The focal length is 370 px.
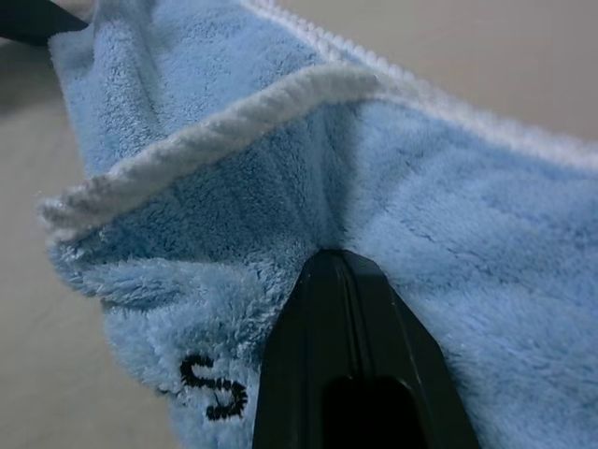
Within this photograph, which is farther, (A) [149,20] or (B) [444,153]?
(A) [149,20]

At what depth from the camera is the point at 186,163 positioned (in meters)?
0.080

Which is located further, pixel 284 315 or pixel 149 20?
pixel 149 20

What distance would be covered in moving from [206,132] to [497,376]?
0.251 ft

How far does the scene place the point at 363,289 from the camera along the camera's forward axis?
7.0cm

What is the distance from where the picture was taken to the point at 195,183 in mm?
82

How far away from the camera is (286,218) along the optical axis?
0.089 metres

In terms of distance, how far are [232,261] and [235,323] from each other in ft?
0.053

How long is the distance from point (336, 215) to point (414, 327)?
0.123 feet

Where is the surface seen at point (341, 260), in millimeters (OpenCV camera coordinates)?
(10, 8, 77)

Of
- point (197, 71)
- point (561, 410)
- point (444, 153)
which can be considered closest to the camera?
point (561, 410)

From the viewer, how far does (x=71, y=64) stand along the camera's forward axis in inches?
5.74

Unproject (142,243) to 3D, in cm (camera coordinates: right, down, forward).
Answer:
(-3.3, 0.4, 7.9)

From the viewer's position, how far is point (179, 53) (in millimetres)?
136

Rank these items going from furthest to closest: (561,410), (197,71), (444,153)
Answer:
1. (197,71)
2. (444,153)
3. (561,410)

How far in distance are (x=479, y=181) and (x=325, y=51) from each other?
0.061 metres

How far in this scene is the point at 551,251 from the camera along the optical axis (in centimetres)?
7.3

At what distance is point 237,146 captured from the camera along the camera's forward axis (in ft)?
0.275

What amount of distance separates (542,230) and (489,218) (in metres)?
0.010

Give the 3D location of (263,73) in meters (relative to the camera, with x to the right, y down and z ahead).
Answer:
(-0.009, -0.046, 0.111)

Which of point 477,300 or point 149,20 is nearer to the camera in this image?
point 477,300

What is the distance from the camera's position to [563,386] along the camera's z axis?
0.212 ft
